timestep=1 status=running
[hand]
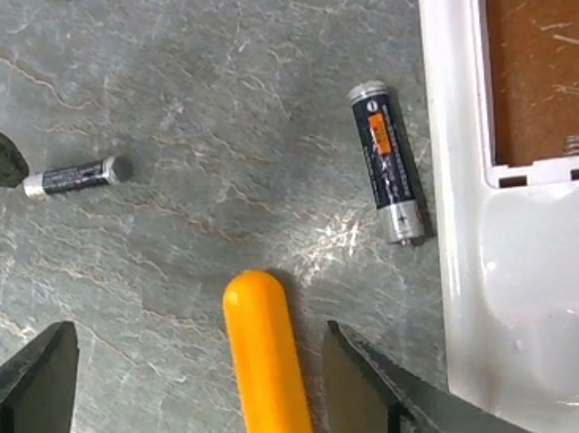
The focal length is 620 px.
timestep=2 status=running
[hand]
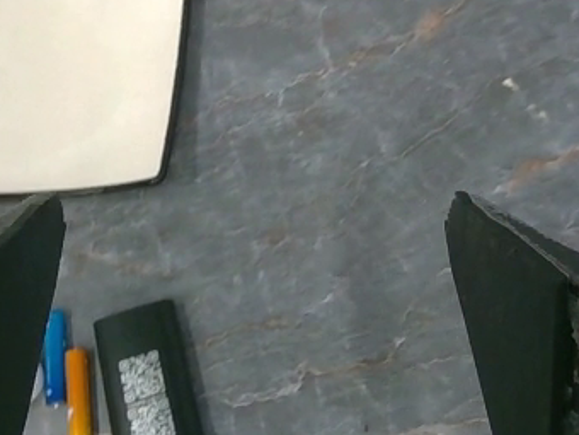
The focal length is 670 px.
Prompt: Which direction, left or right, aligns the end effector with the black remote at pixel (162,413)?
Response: left

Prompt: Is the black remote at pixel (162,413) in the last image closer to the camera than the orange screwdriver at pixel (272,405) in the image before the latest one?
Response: no

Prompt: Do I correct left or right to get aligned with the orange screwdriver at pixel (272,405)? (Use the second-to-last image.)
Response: right

